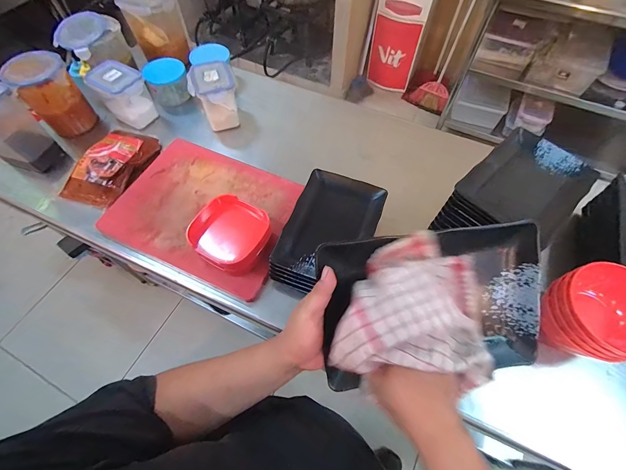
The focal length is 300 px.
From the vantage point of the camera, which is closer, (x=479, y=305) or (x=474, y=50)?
(x=479, y=305)

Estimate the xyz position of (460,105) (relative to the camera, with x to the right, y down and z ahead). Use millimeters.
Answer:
(844, -744, 1741)

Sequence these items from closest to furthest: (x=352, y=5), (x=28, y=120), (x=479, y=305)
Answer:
(x=479, y=305)
(x=28, y=120)
(x=352, y=5)

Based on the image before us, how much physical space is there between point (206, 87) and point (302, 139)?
0.922 feet

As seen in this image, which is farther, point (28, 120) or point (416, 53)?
point (416, 53)

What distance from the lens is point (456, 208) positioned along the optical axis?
1.845 feet

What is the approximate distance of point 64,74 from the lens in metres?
0.74

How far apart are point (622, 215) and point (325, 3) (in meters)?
2.01

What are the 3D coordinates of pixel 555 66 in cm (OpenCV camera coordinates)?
(108.1, -75.0, 135.3)

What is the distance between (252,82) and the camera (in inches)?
37.38

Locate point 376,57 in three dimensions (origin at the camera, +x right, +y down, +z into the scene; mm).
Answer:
(414, -1159, 1989)

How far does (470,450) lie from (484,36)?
1738 millimetres

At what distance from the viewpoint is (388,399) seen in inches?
12.24

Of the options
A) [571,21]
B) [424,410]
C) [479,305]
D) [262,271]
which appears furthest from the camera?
[571,21]

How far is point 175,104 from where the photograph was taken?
89.1 cm

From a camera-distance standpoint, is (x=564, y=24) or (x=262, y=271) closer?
(x=262, y=271)

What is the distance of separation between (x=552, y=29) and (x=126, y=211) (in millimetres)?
1832

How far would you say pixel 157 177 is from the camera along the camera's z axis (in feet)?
2.40

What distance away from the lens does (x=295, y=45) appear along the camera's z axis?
6.829ft

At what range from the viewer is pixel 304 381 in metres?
0.88

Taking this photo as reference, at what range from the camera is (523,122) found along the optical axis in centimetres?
158.1

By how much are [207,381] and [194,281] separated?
0.32 m

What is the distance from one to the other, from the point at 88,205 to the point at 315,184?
21.23 inches
